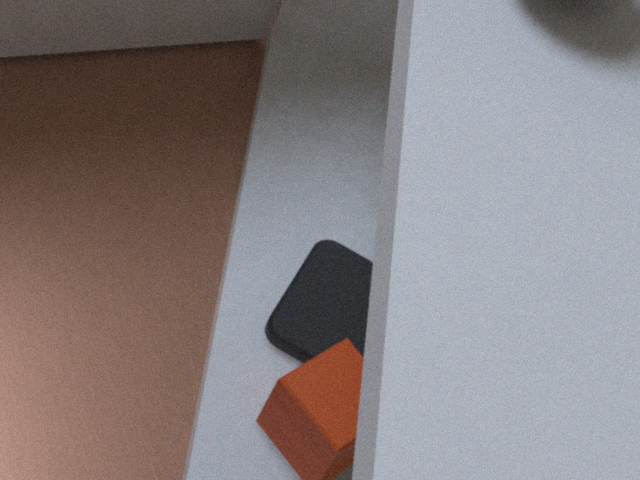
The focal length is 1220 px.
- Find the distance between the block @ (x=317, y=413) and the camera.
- About 497 mm.
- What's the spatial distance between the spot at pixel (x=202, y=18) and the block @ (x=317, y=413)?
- About 257 mm.
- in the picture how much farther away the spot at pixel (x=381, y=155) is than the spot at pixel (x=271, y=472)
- About 129 mm.
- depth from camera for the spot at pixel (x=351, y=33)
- About 673 mm.
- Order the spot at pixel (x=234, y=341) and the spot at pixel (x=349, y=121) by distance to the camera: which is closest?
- The spot at pixel (x=234, y=341).
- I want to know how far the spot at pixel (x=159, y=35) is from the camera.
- About 656 mm.
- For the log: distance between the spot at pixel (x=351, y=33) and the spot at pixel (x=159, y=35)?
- About 105 mm.
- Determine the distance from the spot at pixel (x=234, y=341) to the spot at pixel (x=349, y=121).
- About 161 mm.
